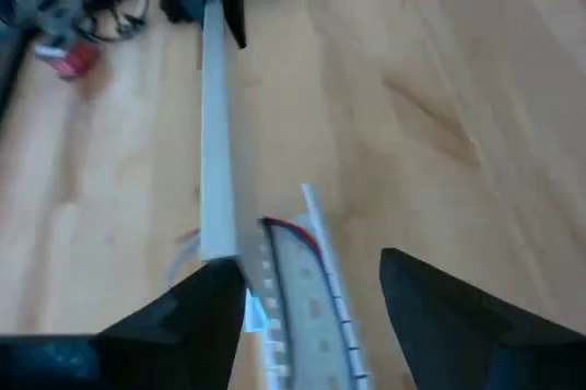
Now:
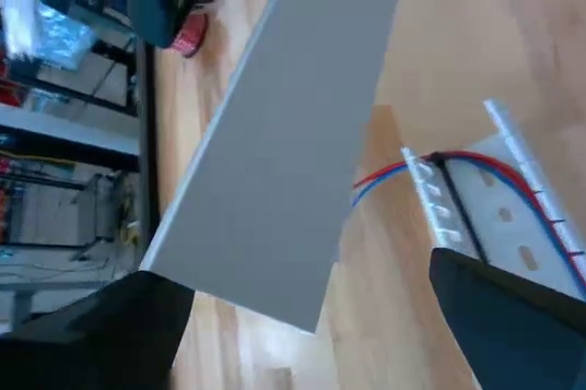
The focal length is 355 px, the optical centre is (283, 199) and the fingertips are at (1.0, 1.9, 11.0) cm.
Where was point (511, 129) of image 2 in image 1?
[318, 211]
